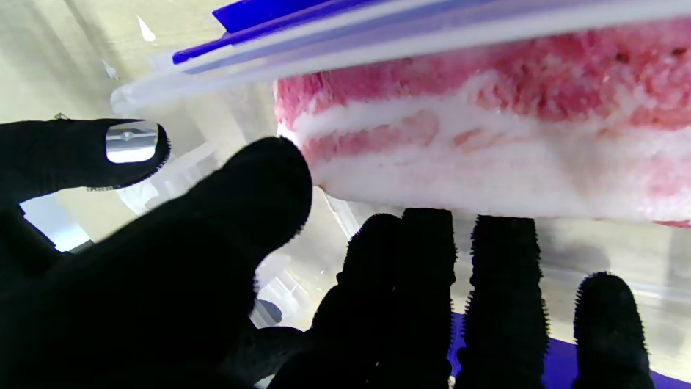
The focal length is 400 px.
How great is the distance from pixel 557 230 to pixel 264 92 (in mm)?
143

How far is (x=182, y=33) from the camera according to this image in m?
0.207

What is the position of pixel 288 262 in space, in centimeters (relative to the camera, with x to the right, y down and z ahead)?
(-3.9, 4.7, 28.0)

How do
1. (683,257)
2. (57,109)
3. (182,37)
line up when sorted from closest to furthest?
1. (683,257)
2. (182,37)
3. (57,109)

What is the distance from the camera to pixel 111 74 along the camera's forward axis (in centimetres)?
27.4

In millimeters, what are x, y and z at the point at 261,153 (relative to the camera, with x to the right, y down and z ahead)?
(-17, -9, 84)

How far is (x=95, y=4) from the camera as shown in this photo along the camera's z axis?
0.776ft

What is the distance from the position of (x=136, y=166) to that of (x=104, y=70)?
19.3cm

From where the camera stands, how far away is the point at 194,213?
0.071m

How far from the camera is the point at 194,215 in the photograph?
0.071 meters

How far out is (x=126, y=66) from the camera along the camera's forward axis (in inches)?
10.16

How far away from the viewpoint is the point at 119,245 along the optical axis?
0.217 feet

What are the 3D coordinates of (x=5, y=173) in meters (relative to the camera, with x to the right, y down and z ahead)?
(-0.103, -0.006, 0.123)

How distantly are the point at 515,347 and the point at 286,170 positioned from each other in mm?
72

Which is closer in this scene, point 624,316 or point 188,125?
point 624,316

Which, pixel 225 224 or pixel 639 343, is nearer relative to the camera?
pixel 225 224

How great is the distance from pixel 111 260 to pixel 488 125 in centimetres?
7.8

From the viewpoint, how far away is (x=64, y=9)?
0.855ft

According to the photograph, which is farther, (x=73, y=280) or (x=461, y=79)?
(x=461, y=79)

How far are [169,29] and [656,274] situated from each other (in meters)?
0.242

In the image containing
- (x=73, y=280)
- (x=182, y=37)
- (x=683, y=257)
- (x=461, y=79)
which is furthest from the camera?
(x=182, y=37)

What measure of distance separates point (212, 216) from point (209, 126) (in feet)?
0.601

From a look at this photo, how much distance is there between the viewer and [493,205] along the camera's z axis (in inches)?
3.73
